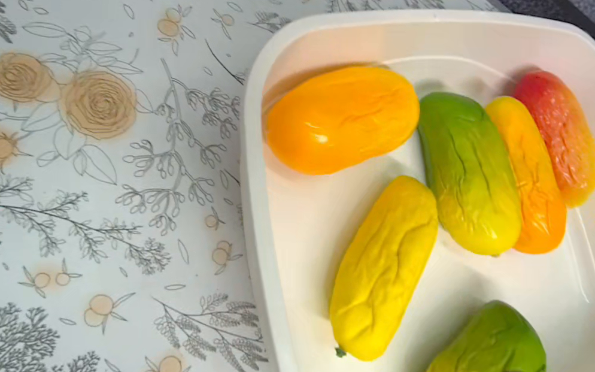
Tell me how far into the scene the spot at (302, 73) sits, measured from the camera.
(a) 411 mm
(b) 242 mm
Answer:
(b)
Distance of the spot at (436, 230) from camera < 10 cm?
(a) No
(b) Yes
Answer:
(a)
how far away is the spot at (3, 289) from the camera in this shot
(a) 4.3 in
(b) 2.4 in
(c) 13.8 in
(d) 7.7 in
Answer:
(d)
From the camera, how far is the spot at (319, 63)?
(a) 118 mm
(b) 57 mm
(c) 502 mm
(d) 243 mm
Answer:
(d)
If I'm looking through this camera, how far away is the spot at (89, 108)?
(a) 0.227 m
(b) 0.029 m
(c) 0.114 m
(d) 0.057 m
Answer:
(a)
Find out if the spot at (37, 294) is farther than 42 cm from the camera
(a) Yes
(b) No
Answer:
(b)
